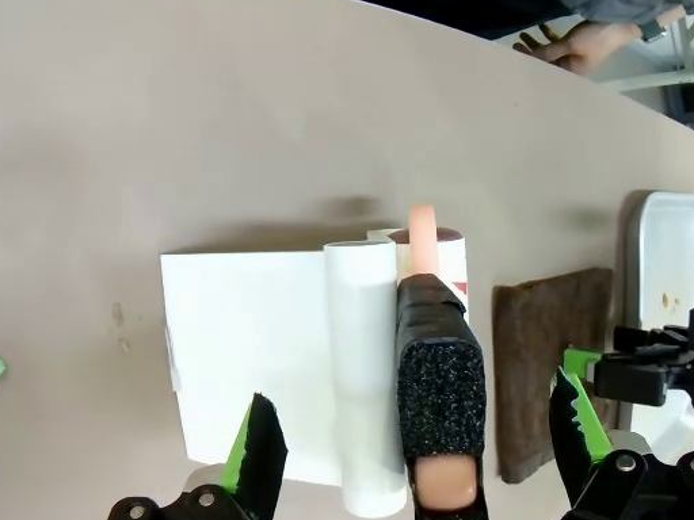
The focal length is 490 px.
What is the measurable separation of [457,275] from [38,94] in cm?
21.9

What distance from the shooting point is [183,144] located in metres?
0.22

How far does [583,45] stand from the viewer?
48.5 cm

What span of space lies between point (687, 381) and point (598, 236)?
185 millimetres

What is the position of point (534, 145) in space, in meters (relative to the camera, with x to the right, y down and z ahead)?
(0.150, -0.093, 0.366)

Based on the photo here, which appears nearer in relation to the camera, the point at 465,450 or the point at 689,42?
the point at 465,450

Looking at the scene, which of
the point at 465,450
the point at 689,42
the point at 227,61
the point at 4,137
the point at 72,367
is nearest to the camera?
the point at 465,450

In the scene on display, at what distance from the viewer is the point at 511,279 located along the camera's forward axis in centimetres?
35.8

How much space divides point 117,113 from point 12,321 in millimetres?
105

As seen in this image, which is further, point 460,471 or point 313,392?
point 313,392

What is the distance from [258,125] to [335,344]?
0.415ft

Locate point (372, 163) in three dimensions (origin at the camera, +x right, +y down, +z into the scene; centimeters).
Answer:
(1.4, -5.7, 28.2)

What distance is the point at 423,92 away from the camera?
0.30 m

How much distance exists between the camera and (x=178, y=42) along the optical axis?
216 millimetres

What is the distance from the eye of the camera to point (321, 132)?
0.863 feet

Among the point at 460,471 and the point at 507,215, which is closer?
the point at 460,471

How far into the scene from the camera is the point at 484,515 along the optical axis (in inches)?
4.47

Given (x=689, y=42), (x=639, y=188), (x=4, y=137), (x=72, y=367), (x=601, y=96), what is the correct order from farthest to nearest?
(x=689, y=42) > (x=639, y=188) > (x=601, y=96) > (x=72, y=367) > (x=4, y=137)

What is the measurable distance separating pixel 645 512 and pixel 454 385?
2.07 inches

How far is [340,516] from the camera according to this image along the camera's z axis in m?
0.28

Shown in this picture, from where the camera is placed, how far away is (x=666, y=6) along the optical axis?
0.34m

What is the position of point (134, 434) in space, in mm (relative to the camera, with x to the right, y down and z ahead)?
(-105, 84, 214)
